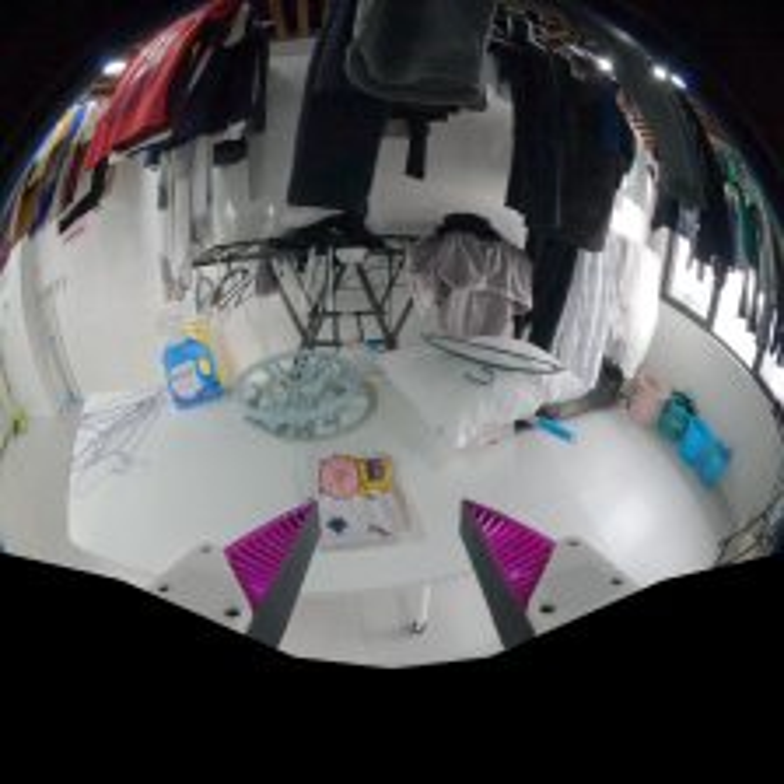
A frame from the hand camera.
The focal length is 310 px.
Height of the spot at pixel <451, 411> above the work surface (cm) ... 10
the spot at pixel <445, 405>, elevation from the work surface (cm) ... 10
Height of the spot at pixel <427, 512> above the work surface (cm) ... 0
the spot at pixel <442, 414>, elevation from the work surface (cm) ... 9
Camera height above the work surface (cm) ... 46
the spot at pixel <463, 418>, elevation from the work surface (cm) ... 10
